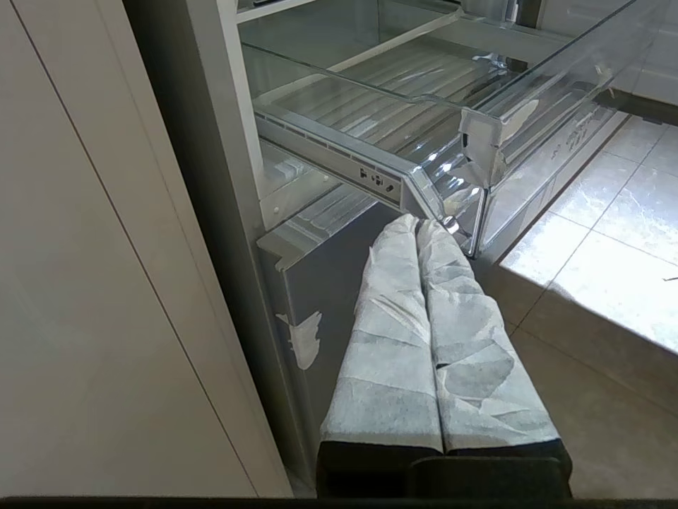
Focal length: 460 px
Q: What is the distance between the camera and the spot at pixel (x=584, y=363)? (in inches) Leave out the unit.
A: 49.8
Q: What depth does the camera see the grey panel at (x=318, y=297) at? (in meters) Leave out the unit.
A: 0.554
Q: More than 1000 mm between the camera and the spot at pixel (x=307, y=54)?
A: No.
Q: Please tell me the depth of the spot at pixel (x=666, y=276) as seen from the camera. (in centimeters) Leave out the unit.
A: 147.2
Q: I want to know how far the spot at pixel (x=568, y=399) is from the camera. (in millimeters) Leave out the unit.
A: 1191
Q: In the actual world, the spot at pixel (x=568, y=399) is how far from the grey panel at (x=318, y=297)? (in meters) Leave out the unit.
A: 0.959
